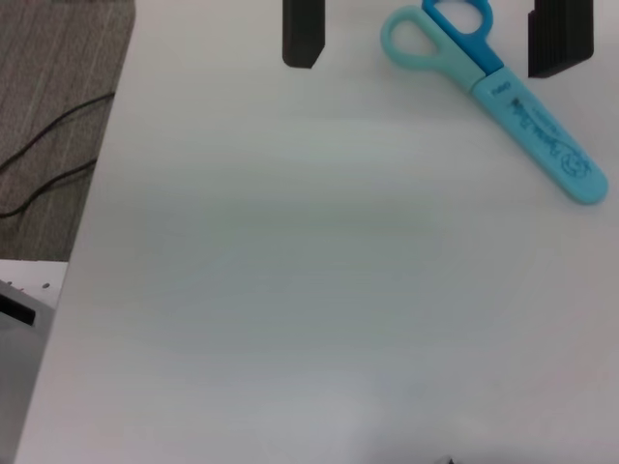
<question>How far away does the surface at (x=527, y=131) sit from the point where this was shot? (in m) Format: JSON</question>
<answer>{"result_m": 0.238}</answer>
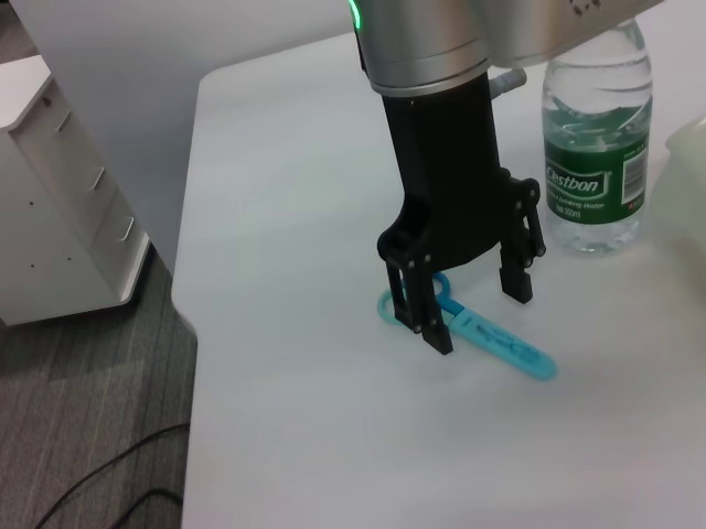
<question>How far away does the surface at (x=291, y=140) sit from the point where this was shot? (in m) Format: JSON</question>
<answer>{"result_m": 0.625}</answer>
